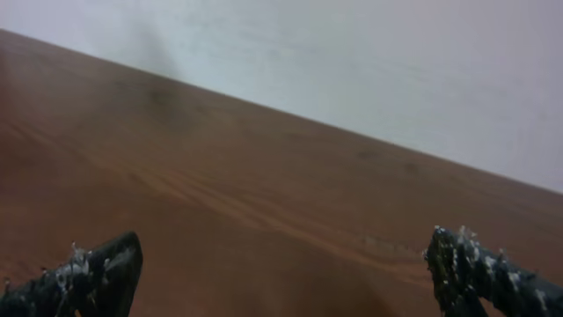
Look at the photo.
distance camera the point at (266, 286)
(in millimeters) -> 274 millimeters or so.
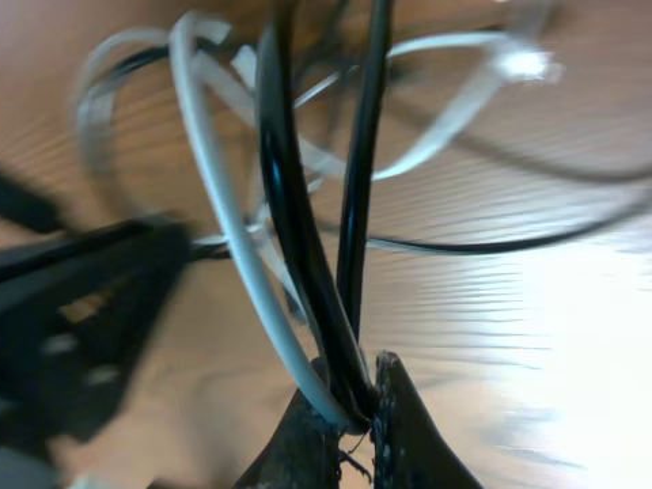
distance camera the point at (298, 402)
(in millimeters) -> 74 millimeters or so.
